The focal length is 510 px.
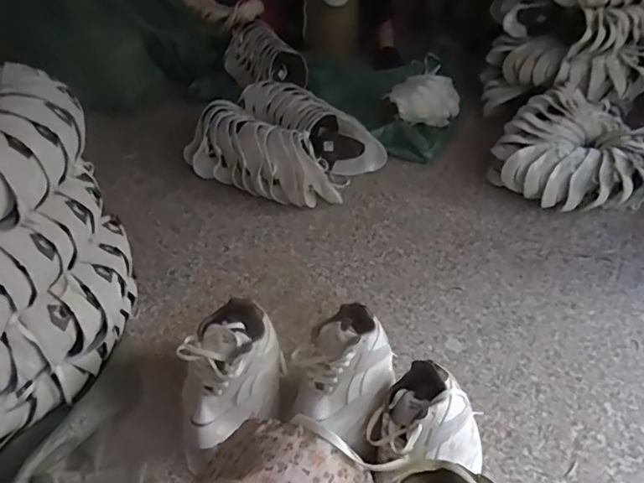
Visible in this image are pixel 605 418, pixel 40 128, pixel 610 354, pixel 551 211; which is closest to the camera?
pixel 40 128

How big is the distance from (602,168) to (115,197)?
1.242 m

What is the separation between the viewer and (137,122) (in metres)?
1.575

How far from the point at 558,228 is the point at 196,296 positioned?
902mm

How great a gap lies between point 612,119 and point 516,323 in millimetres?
826

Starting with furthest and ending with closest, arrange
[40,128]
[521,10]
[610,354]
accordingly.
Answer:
[521,10] > [610,354] > [40,128]

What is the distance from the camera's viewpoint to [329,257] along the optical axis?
117.4 cm

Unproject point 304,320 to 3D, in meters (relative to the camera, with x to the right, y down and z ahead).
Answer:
(-0.035, 0.163, 1.048)

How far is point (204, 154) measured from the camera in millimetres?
1372

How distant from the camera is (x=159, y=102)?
1.634 meters

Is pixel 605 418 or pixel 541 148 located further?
pixel 541 148

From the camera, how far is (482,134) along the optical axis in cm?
159.1

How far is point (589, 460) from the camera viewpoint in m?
0.849

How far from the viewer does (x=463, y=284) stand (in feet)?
3.716

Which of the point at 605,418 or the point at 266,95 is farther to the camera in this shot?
the point at 266,95

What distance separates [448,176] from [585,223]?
374mm

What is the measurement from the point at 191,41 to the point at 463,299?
4.127ft

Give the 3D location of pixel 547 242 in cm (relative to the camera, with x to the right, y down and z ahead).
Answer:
(55.6, 0.3, 125.7)

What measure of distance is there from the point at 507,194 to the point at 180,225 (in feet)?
2.851

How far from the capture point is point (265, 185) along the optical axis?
1.302 m

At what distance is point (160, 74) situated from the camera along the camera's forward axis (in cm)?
161.1

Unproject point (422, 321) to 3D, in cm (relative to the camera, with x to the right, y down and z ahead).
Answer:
(20.7, 16.5, 105.3)

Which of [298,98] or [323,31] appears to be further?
[323,31]
